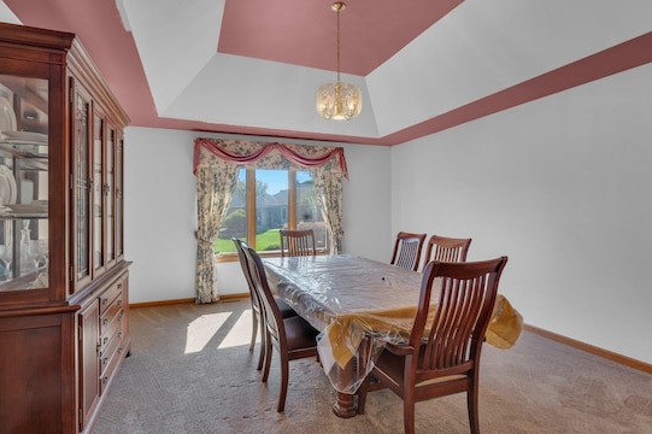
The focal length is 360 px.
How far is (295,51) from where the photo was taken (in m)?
3.63

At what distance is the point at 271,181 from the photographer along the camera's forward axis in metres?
5.40

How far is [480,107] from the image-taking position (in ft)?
13.0

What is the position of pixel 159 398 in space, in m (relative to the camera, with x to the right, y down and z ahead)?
(-1.13, 1.23, 2.47)

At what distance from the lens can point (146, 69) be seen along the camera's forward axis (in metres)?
2.91

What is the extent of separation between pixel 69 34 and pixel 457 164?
4.28 m

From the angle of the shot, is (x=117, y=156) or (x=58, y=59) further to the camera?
(x=117, y=156)

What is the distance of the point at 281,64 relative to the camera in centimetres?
402

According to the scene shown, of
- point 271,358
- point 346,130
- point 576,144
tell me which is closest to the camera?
point 271,358

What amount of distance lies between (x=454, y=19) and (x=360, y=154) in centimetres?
296

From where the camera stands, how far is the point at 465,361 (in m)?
1.93

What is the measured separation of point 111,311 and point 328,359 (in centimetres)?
163

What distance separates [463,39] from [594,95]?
1278mm

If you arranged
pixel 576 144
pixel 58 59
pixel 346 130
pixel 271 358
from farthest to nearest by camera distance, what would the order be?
pixel 346 130
pixel 576 144
pixel 271 358
pixel 58 59

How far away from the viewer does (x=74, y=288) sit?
1811 mm

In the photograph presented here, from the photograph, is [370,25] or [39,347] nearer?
[39,347]

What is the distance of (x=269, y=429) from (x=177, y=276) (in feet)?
10.5

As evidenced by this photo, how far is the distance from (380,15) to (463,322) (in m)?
2.47

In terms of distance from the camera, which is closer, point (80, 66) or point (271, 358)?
point (80, 66)

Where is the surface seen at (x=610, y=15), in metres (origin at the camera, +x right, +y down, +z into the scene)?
(1.88, -1.33, 2.37)

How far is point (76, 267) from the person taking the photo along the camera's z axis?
185cm

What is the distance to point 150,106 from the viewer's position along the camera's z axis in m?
3.77

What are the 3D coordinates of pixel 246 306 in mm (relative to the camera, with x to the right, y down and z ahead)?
(-1036, 1161, 4716)
